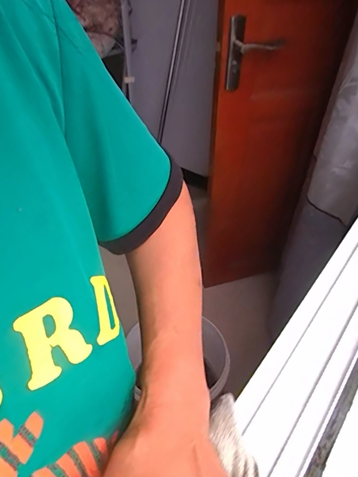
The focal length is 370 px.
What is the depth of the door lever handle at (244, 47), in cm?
97.3
